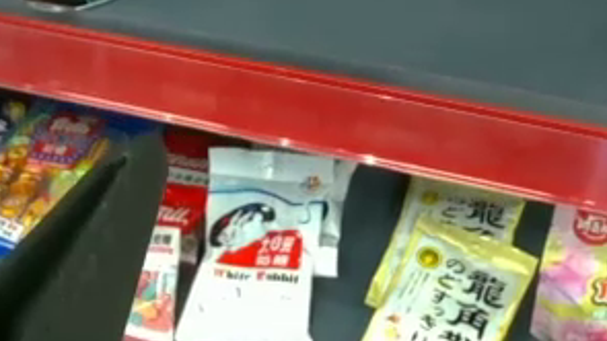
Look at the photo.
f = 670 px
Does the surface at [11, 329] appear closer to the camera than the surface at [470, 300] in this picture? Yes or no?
Yes

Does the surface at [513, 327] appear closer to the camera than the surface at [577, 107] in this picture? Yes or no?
No

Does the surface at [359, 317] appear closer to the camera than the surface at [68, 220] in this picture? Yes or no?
No

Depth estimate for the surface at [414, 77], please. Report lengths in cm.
31 centimeters

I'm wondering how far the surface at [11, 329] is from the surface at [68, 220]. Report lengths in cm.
2 centimeters

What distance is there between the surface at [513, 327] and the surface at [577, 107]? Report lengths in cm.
44 centimeters

